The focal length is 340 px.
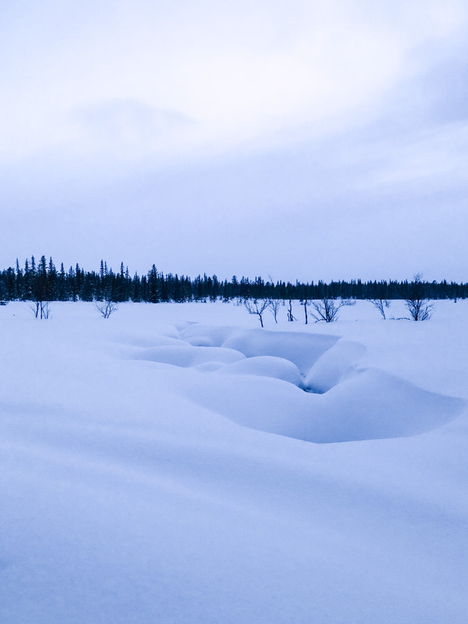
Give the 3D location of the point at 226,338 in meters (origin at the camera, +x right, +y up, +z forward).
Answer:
(-0.40, -1.38, 17.67)

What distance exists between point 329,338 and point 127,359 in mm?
8225

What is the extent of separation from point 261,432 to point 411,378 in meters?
3.87

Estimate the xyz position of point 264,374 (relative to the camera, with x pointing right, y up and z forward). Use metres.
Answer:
(0.85, -1.73, 9.49)

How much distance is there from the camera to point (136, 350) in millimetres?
10664

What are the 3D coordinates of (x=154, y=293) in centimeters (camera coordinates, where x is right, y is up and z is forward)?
(-1469, 338, 6275)

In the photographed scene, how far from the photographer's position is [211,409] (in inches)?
225

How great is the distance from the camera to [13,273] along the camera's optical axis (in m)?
65.9

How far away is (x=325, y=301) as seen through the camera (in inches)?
901

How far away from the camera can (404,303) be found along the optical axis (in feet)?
165

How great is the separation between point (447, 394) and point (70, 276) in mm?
72630

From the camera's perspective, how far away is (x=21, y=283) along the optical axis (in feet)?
213

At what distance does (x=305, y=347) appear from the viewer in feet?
46.9

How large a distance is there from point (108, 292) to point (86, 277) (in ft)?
34.8

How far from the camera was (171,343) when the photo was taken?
13492mm

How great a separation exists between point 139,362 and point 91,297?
2277 inches

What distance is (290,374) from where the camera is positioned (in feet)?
33.6
